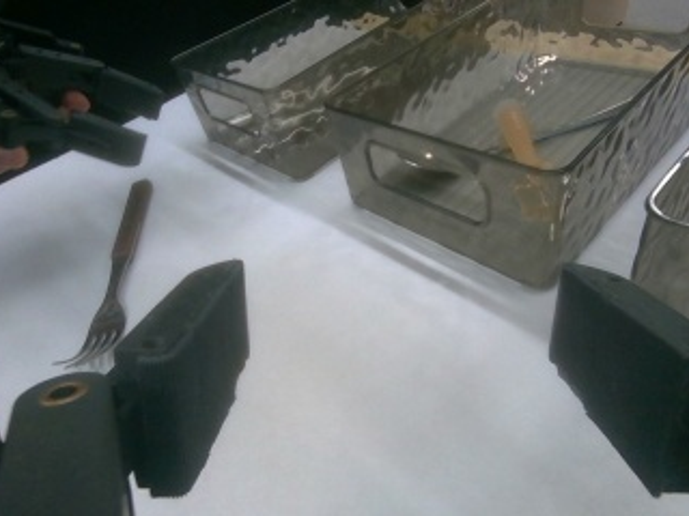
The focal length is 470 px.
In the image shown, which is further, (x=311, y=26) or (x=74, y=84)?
(x=311, y=26)

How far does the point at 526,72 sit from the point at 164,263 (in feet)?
1.128

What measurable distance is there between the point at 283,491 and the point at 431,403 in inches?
2.94

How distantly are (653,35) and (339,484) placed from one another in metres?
0.396

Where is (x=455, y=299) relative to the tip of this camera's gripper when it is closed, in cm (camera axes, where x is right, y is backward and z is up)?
(4.8, -13.9, -1.6)

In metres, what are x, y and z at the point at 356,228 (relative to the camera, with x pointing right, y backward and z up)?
(0.008, -0.311, 0.019)

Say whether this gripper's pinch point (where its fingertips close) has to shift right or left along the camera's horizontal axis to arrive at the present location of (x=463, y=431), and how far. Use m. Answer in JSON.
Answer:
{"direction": "right", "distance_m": 0.040}

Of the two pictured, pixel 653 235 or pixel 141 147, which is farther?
pixel 141 147

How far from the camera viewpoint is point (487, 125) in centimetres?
36.3

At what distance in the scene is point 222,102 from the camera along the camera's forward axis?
1.251 feet

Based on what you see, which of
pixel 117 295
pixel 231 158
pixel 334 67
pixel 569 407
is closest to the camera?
pixel 569 407

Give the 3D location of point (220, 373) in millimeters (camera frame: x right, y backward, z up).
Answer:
(-22, -83, -20)

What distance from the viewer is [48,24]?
0.570 meters

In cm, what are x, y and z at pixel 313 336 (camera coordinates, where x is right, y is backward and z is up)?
(-1.7, -25.5, -4.3)

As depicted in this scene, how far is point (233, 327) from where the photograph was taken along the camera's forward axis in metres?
0.090

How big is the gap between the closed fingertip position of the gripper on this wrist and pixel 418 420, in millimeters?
118

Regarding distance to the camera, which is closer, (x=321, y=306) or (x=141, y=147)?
(x=321, y=306)

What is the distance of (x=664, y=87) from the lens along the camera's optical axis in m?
0.236

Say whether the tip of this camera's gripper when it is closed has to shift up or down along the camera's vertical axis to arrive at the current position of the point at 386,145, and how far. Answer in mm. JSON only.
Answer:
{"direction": "up", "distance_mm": 69}

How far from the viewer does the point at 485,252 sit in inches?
9.95

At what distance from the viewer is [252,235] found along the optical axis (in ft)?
1.082

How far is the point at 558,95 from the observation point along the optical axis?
0.373 metres

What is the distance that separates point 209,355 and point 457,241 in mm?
207

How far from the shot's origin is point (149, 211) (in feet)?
1.249

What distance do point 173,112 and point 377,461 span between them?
448mm

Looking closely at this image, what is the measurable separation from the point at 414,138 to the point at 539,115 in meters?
0.178

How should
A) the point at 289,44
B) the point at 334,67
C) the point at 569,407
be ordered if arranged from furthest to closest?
the point at 289,44
the point at 334,67
the point at 569,407
